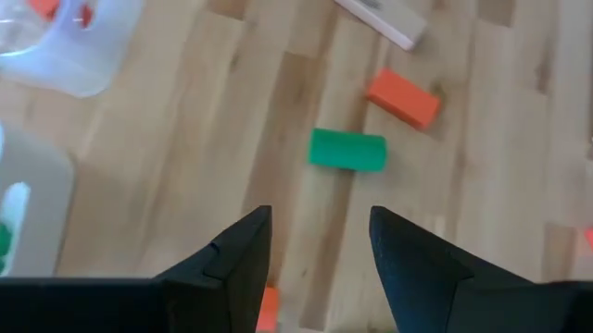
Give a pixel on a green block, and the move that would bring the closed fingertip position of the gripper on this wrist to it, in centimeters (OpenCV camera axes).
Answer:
[348, 150], offset (3.0, -3.4, 13.2)

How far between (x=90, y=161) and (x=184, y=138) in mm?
78

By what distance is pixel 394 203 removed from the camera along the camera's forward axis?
0.865 feet

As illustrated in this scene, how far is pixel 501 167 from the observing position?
28.0cm

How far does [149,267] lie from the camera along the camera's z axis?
235 millimetres

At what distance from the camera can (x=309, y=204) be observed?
256mm

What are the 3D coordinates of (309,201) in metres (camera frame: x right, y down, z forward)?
(0.009, 0.027, 0.257)

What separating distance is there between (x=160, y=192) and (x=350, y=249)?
0.165 meters

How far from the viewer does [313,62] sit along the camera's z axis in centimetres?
28.0

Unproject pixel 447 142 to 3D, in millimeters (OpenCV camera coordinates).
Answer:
(139, -24, 279)

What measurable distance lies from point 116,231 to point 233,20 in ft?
0.693

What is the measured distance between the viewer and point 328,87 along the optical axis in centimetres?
27.7

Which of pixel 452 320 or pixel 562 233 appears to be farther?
pixel 562 233

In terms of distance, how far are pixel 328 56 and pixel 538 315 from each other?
0.890ft

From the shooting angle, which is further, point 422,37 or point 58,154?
point 422,37

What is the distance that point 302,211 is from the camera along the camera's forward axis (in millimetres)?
254

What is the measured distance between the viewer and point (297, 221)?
0.829 feet

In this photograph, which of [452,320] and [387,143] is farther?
[387,143]
